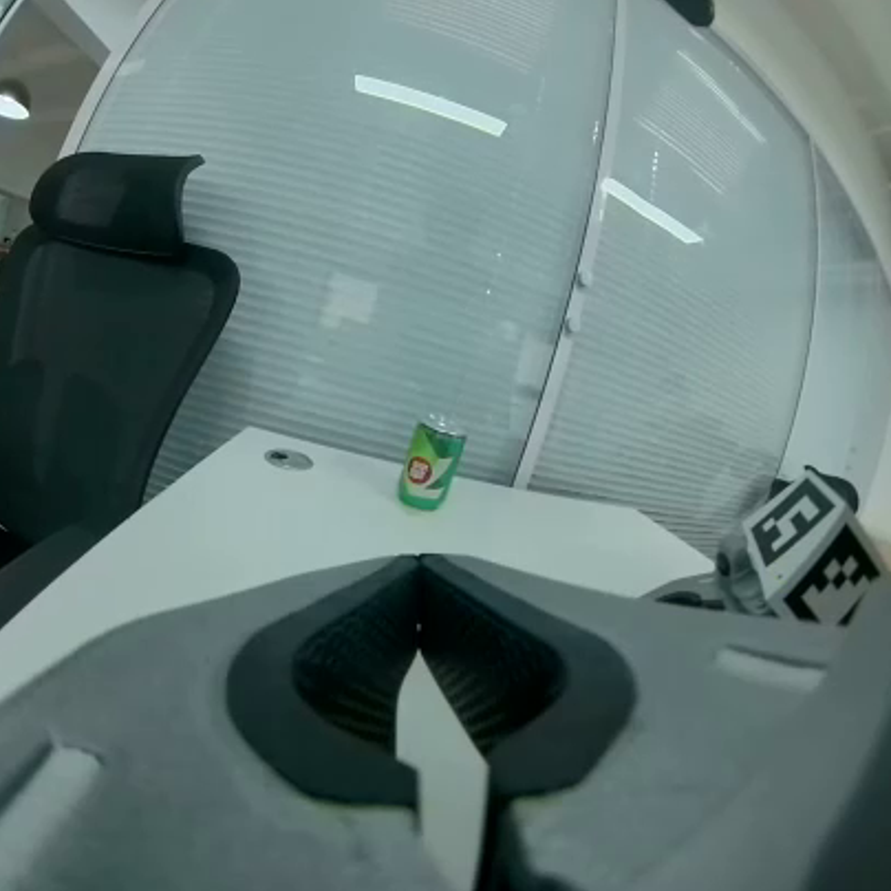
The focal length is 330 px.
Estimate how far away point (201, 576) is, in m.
0.191
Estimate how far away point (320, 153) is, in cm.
49.9
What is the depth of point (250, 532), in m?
0.260
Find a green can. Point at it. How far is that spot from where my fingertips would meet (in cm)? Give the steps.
Where the fingertips would meet: at (444, 552), depth ≈ 11.0 cm
Green can: at (437, 444), depth ≈ 38.8 cm
Forward = object depth − fingertip depth = 38.8 − 11.0 = 27.8 cm
Right of the fingertips ≈ 1.1 cm
Down from the fingertips ≈ -0.1 cm
Distance = √(forward² + right² + down²) = √(27.8² + 1.1² + (-0.1)²) = 27.8 cm
